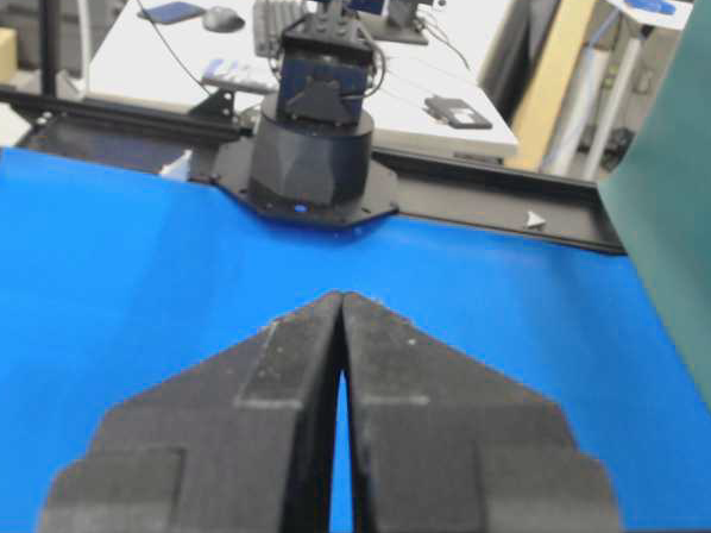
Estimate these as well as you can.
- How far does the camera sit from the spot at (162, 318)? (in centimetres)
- I'd estimate 60.7 cm.
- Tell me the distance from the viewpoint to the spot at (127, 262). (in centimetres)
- The depth is 65.9 cm.
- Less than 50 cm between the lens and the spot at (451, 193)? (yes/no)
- no
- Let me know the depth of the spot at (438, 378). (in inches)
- Close to 3.9 in.
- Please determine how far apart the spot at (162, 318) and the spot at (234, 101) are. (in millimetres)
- I get 461 mm.
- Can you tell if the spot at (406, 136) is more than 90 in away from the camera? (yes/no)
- no
